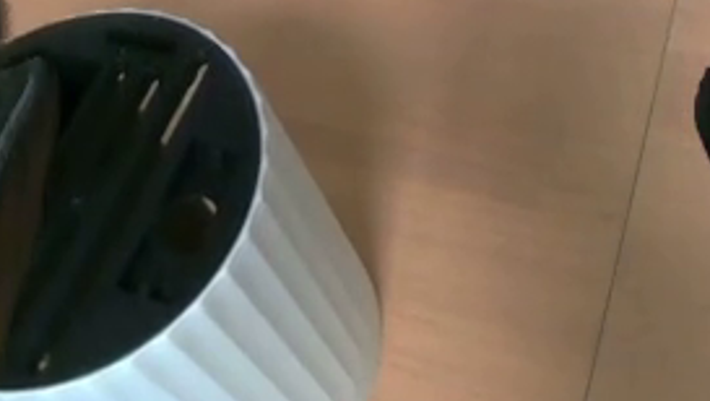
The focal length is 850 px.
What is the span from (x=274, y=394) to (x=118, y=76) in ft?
0.438

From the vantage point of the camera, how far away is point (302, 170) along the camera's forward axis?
1.055ft

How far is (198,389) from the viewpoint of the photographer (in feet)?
0.935

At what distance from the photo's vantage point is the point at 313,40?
0.557 m

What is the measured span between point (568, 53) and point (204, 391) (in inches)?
12.99

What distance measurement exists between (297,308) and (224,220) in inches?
2.48

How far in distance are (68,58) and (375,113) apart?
0.794ft

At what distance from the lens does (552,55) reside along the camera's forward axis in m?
0.519

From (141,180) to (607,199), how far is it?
278mm

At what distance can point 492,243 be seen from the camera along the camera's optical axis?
46.5 cm

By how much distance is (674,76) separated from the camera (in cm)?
49.7

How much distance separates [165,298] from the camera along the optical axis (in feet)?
0.847

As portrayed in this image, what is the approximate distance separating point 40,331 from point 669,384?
0.959 ft

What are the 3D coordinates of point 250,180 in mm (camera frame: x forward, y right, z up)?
(271, -34, 7)

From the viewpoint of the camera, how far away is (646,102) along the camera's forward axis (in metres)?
0.491

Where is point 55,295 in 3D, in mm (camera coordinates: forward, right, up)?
(263, -93, -29)

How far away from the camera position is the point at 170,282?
26.1 centimetres

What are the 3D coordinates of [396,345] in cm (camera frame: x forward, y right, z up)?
(44.5, 2.0, -7.3)
